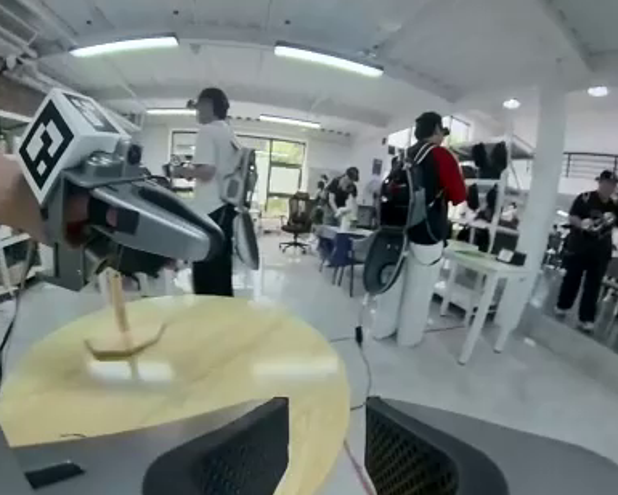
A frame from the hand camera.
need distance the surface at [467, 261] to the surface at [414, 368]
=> Approx. 0.86 meters
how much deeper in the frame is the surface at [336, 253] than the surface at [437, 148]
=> Approx. 1.51 meters
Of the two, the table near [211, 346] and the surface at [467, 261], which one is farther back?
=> The surface at [467, 261]
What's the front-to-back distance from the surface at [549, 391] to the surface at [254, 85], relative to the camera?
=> Approx. 2.68 meters
